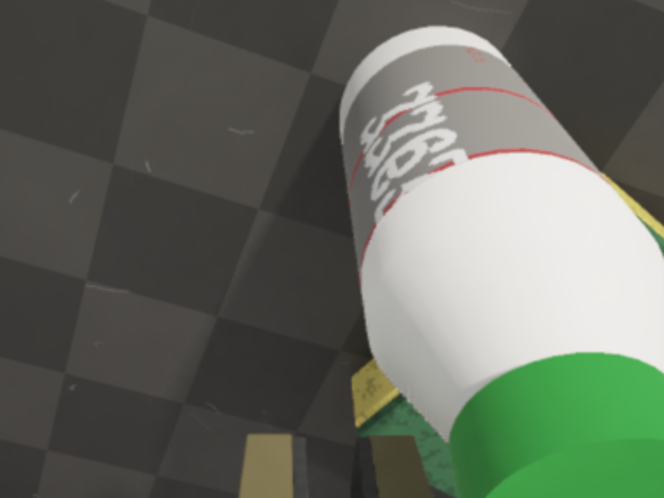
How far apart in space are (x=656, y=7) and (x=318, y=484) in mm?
200

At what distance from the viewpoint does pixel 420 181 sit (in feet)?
0.356

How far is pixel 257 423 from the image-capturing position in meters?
0.244

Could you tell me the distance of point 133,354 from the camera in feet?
0.730

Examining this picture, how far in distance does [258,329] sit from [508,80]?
0.118 m

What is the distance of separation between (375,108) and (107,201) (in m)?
0.089

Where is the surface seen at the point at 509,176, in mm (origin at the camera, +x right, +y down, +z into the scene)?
(26, -11, 100)

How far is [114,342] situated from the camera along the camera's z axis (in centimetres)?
21.9

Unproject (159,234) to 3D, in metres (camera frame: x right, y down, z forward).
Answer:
(-0.052, -0.004, 0.196)

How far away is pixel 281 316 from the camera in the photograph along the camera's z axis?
0.708 ft

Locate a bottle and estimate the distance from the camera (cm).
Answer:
(525, 324), 8.6 cm

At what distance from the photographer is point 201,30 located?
0.164 meters

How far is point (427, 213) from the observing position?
101 mm

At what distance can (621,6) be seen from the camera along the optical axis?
0.546ft
